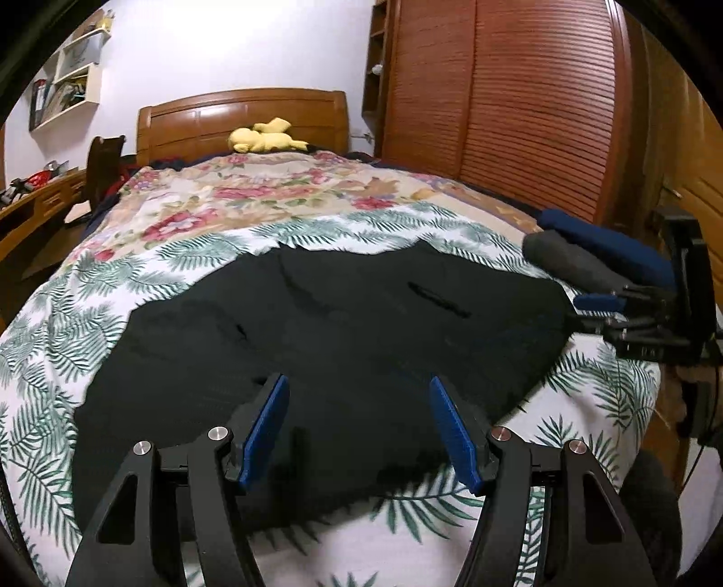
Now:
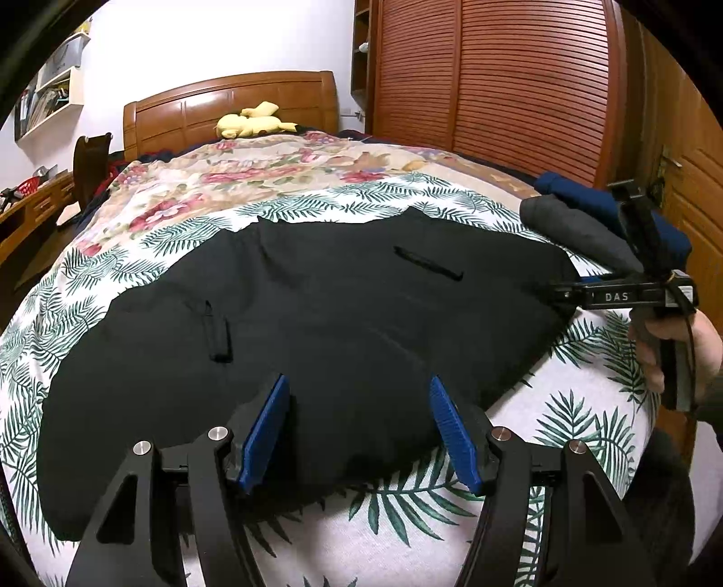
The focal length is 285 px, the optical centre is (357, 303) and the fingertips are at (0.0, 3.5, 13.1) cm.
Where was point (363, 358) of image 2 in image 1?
[374, 377]
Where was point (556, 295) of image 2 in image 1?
[553, 329]
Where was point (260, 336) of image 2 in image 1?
[284, 358]
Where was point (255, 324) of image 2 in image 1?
[280, 347]
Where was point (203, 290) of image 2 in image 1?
[232, 313]
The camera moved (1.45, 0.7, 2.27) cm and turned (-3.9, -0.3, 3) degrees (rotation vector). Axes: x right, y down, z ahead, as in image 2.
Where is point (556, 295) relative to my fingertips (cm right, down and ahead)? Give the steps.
Same point in image 1: (553, 329)
Lens distortion: too large to triangulate
Estimated depth ≈ 18.3 cm
Right of the camera ≈ 15.7 cm
Down from the camera ≈ -0.7 cm
Offset = (right, down, depth) - fingertips = (15.7, -0.7, 18.3) - (0.0, 3.5, 13.1) = (15.7, -4.2, 5.2) cm
If I closed now, would that point be between the fingertips? no
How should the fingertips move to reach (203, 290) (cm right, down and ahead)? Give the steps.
Same point in image 1: (232, 313)
Lens distortion: too large to triangulate
Estimated depth ≈ 18.9 cm
Right of the camera ≈ -11.5 cm
Down from the camera ≈ -1.0 cm
Offset = (right, down, depth) - fingertips = (-11.5, -1.0, 18.9) - (0.0, 3.5, 13.1) = (-11.5, -4.5, 5.8) cm
If I closed now, would that point be between the fingertips? no
